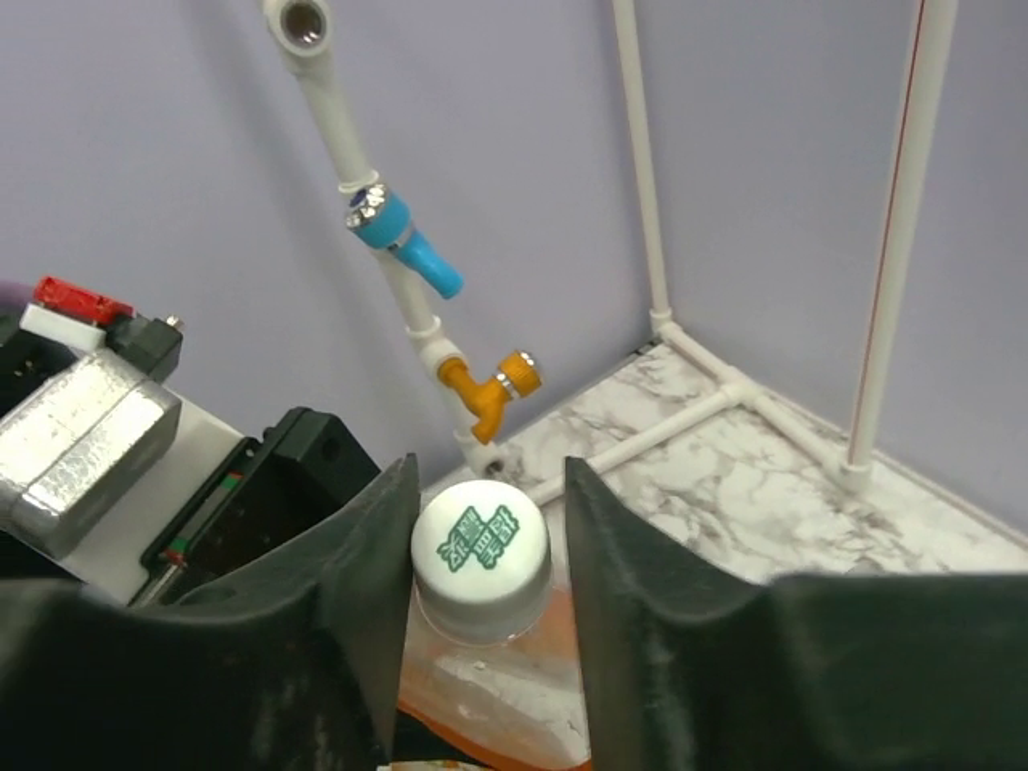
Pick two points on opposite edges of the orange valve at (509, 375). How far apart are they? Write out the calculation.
Real size ~ 6.9 cm
Edges: (465, 402), (533, 361)
Size in the image = sqrt((533 - 465)**2 + (402 - 361)**2) = 79 px
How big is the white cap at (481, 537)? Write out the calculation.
Real size ~ 3.4 cm
Edges: (481, 481), (481, 643)
Size in the image = 643 - 481 = 162 px
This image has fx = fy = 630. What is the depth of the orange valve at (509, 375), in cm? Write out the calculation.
Distance = focal length * real size / size in the image = 630 * 6.9 / 79 = 55.0 cm
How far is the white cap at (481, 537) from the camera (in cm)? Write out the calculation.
Distance = focal length * real size / size in the image = 630 * 3.4 / 162 = 13.2 cm
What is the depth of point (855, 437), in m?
0.674
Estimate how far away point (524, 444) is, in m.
0.909
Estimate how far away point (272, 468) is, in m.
0.201
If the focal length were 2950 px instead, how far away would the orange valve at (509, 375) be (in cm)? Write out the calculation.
Distance = focal length * real size / size in the image = 2950 * 6.9 / 79 = 257.7 cm
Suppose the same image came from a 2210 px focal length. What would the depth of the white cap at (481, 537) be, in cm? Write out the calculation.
Distance = focal length * real size / size in the image = 2210 * 3.4 / 162 = 46.4 cm
